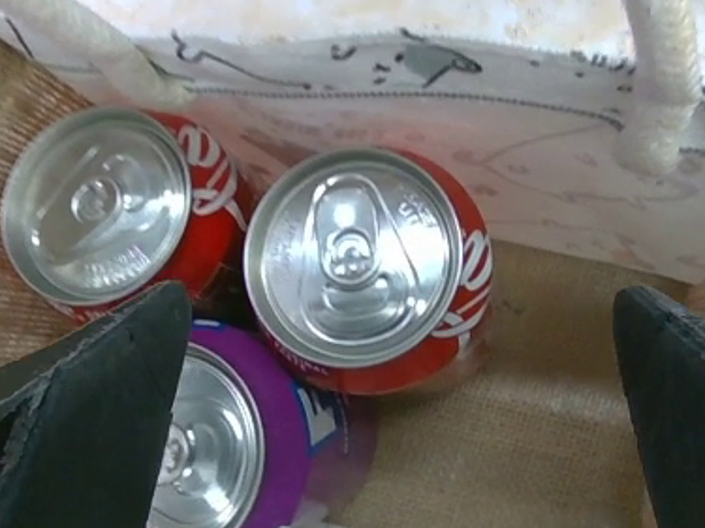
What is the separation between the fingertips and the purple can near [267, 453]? 5.6 centimeters, roughly.
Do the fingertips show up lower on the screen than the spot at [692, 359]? No.
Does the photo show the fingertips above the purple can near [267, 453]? Yes.
